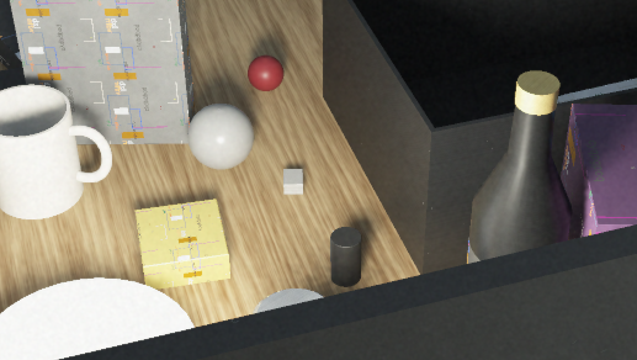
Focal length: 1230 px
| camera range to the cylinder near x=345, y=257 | 43.4in |
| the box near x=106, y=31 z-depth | 47.4in |
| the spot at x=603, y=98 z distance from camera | 41.9in |
